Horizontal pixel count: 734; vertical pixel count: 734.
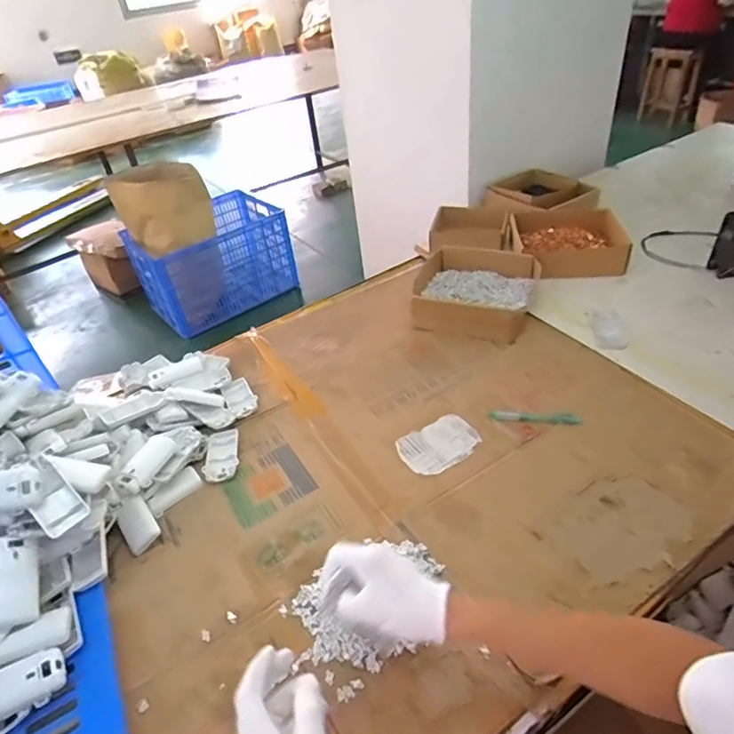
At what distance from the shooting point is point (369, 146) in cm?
141.8

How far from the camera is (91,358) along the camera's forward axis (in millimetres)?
2122

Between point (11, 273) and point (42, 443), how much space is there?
2.238 meters

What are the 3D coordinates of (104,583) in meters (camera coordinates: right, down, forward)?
(-0.317, 0.261, 0.614)

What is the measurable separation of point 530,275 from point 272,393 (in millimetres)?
514

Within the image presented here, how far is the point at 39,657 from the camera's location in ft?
1.667

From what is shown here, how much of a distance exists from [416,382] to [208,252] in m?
1.468

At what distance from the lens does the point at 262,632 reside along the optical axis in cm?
56.2

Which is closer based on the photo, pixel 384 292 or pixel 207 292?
pixel 384 292

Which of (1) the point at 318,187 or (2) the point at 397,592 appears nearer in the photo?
(2) the point at 397,592

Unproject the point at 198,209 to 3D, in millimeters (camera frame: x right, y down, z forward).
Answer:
(-640, -600, 1935)

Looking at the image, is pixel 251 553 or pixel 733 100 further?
pixel 733 100

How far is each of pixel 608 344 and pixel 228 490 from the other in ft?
2.043

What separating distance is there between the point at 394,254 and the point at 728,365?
104.0cm

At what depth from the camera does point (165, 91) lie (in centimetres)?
237.2

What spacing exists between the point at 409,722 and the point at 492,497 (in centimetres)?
26.5

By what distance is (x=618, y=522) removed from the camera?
612 mm

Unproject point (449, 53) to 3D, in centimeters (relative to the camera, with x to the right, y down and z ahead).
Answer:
(17.3, -65.9, 107.0)

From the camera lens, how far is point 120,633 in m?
0.569

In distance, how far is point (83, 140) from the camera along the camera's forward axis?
1923mm

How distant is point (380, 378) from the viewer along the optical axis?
843 mm

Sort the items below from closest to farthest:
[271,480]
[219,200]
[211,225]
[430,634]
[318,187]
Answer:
[430,634] → [271,480] → [211,225] → [219,200] → [318,187]

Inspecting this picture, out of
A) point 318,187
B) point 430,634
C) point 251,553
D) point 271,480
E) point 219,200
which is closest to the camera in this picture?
point 430,634
